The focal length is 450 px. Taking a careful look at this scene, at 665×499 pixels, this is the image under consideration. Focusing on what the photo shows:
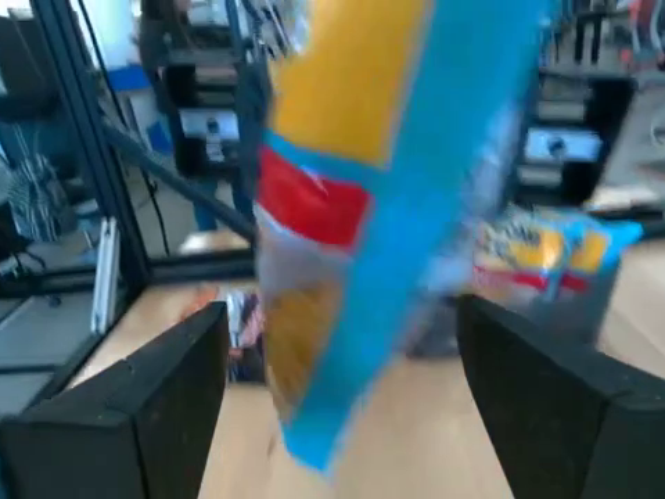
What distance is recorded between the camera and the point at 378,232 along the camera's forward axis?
0.083 metres

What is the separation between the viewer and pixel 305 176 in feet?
0.275

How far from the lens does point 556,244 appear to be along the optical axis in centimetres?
39.2

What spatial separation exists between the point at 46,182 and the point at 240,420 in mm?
2212

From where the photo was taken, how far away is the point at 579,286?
1.272 feet

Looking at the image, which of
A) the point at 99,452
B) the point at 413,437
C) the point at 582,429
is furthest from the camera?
the point at 413,437

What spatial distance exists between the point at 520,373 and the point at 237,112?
0.164 m

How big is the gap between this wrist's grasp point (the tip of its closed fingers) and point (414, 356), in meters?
0.334

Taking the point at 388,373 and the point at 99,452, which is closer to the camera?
the point at 99,452

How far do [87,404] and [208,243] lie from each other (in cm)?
69.9

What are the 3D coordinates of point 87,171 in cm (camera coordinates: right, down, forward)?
(-31.3, -10.0, 54.8)

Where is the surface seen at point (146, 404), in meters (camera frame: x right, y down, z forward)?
(-0.026, 0.021, 0.059)

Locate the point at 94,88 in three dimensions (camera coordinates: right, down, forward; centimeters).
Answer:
(-28.4, -19.3, 51.1)

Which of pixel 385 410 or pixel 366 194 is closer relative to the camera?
pixel 366 194

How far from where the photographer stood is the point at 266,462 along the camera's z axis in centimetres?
33.0

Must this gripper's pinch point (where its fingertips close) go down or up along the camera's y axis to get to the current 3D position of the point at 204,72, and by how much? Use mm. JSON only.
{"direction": "up", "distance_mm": 97}

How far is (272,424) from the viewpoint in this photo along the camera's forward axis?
365 millimetres

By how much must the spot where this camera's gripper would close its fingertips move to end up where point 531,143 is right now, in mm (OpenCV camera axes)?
(84, -64, 91)

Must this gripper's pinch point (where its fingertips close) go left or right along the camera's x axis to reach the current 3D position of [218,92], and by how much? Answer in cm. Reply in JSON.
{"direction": "left", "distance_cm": 5.2}

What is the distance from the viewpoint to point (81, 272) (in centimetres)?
64.5

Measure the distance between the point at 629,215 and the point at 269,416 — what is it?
0.540 m

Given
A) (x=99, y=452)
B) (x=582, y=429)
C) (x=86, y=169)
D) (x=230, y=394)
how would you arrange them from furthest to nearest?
(x=86, y=169) > (x=230, y=394) > (x=582, y=429) > (x=99, y=452)

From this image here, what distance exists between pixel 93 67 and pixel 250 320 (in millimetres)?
357

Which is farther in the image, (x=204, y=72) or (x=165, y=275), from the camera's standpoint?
(x=165, y=275)

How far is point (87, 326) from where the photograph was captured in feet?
1.747

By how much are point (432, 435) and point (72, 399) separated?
0.323 m

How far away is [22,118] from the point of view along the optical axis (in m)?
2.111
